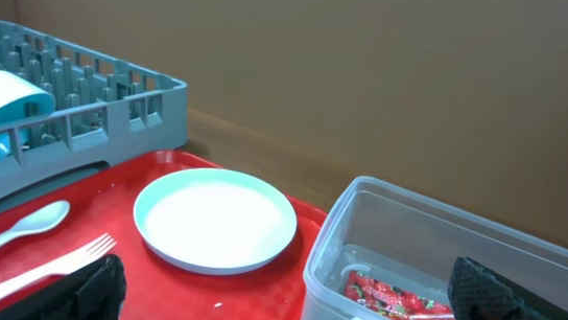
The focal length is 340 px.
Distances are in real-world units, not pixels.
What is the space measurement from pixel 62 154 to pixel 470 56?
1.807ft

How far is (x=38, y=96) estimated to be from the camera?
339mm

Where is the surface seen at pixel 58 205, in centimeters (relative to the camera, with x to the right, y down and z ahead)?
(-23.8, 4.8, 36.1)

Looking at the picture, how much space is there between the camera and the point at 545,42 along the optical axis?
1.454 feet

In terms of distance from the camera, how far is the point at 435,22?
1.605 ft

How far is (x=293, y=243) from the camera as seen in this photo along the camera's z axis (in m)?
0.400

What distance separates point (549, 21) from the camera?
43.4cm

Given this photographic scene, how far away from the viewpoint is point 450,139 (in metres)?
0.537

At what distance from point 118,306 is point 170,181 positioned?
353mm

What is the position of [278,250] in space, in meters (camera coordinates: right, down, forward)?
(-0.006, 0.093, 0.355)

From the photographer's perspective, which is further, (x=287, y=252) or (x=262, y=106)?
(x=262, y=106)

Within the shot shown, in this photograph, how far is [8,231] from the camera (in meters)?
0.319

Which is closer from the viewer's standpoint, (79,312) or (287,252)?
(79,312)

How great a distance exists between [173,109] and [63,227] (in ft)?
0.762

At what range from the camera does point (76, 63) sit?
2.078ft

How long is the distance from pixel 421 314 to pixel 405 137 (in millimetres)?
315

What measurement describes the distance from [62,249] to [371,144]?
468 mm

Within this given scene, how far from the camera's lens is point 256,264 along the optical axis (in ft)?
1.098

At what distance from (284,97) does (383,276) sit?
37.6 cm

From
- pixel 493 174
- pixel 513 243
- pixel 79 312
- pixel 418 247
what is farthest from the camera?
pixel 493 174

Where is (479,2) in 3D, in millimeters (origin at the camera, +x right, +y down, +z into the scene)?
(273, -219, 458)

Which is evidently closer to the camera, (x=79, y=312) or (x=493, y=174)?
(x=79, y=312)

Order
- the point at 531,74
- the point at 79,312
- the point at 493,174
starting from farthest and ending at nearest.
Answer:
the point at 493,174, the point at 531,74, the point at 79,312
